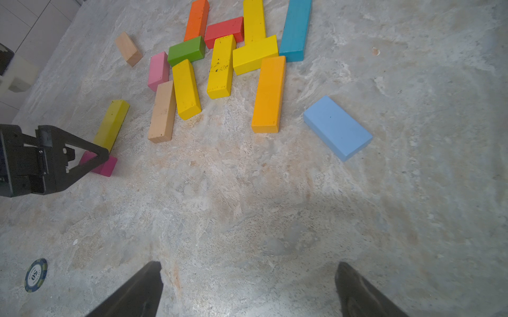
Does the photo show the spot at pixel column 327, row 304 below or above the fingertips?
Below
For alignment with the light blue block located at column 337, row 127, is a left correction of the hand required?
No
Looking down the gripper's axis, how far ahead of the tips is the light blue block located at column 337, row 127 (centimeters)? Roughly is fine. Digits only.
11
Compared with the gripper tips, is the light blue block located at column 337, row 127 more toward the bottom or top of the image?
Top
